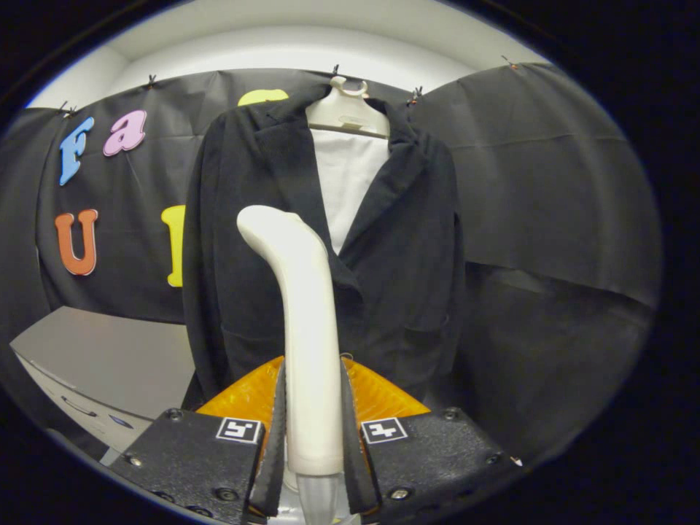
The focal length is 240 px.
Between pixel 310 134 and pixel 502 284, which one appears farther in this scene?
pixel 502 284

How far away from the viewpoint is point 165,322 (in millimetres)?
638

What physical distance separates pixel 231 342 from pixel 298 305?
20.4 cm

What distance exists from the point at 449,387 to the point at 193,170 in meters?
0.979

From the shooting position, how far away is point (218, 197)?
9.33 inches

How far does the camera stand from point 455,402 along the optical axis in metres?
0.635

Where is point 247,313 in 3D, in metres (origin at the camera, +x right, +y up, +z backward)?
(-0.124, -0.071, -0.262)

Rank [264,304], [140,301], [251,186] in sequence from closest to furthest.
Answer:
[251,186]
[264,304]
[140,301]

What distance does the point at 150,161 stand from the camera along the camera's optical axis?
0.497m

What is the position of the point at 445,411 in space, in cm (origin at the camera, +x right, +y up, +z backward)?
(4.0, -6.5, -6.7)

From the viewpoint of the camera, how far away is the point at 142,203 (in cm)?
52.3

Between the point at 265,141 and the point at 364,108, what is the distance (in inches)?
7.59

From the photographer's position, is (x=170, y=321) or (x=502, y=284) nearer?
(x=502, y=284)

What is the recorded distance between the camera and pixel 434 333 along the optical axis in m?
0.348

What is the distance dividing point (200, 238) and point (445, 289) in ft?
1.222

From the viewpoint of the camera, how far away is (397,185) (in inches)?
11.67

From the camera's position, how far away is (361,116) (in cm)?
30.2

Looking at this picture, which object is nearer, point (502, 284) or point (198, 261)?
point (198, 261)

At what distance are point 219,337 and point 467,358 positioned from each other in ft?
2.256

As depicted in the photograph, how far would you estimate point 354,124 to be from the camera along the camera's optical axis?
0.978 ft

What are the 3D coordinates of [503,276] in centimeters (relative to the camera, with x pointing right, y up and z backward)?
(40.4, -3.9, -51.4)

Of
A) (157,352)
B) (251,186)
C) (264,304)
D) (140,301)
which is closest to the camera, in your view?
(251,186)

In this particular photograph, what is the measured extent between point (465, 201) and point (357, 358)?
56.5cm
